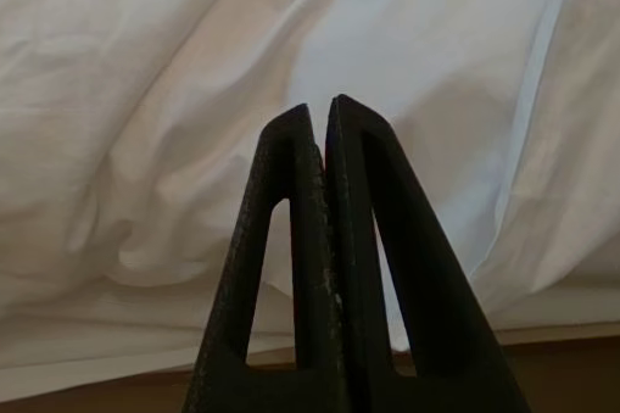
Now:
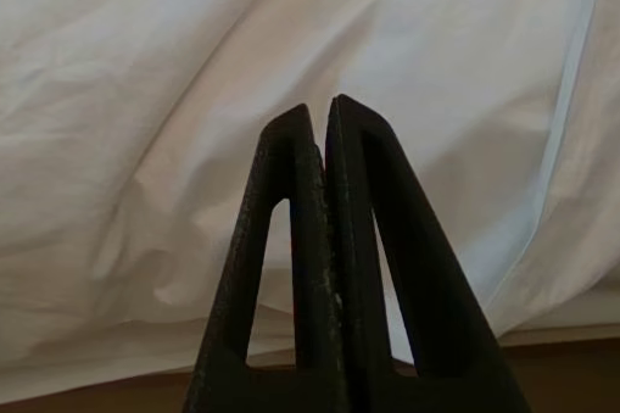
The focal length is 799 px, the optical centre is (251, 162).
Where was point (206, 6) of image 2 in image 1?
out of view
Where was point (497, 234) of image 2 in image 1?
[480, 203]
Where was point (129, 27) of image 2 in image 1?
out of view
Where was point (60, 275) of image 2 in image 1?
[40, 254]
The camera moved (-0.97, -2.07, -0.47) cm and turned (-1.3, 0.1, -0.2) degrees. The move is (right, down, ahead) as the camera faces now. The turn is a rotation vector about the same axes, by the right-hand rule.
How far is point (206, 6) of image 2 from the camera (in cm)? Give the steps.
Match in image 1: out of view, so can't triangulate
Estimated depth ~ 37.4 cm
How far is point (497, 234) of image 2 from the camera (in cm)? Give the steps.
Match in image 1: (480, 203)
Lens distortion: small
Corrected for the turn = (480, 203) rotated by (1.3, -0.1, 0.2) degrees = (478, 186)
Shift in y = 186 - 234 = -48 px
Pixels from centre = 186 - 162 = 24 px
Depth = (focal length * move down - pixels from centre * move ahead) / shift = (799 * (-2.07) - 24 * (-0.47)) / (-48) = (-1653.93 - (-11.28)) / (-48) = -1642.65 / (-48) = 34.2 cm
